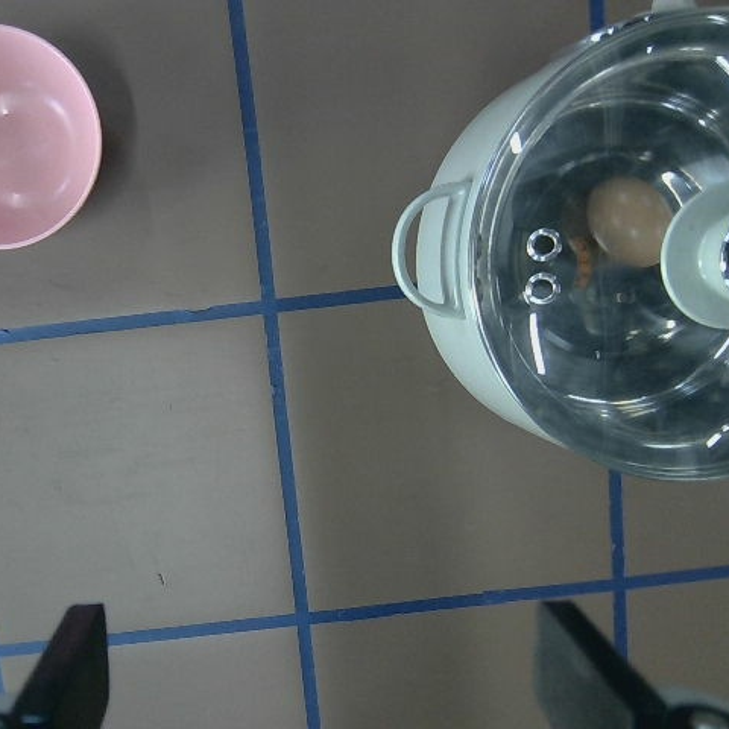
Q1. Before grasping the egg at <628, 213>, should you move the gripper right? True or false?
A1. True.

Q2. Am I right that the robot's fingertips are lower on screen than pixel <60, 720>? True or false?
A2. False.

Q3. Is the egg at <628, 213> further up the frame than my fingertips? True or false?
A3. True.

